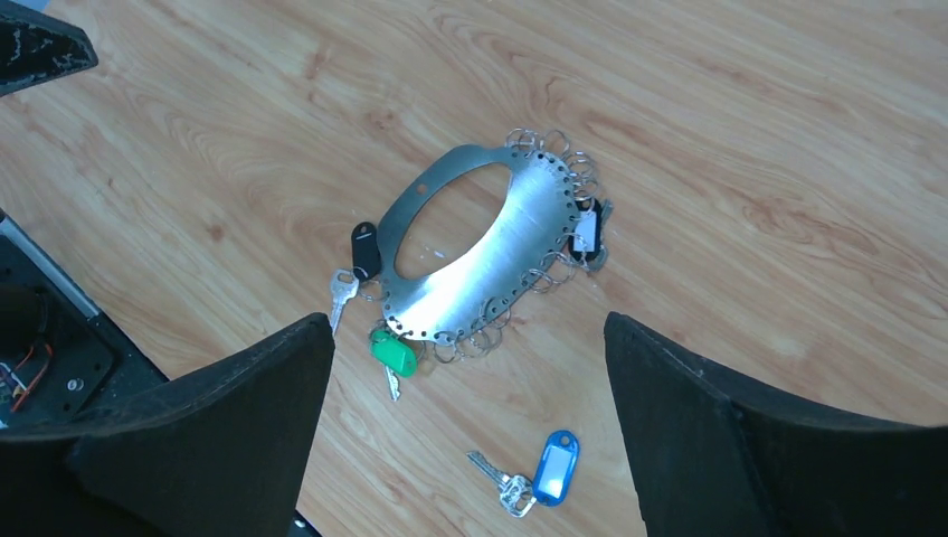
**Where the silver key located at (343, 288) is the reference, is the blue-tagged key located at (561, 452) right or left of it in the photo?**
Right.

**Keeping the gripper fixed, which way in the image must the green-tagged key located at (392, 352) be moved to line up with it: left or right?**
Right.

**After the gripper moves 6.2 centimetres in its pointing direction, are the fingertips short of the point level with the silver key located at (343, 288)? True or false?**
True.

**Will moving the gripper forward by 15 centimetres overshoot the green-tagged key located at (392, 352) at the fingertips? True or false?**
True.

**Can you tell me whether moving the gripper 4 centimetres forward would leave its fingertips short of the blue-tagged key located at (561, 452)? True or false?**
False.

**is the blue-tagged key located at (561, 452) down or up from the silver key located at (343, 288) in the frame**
Down.

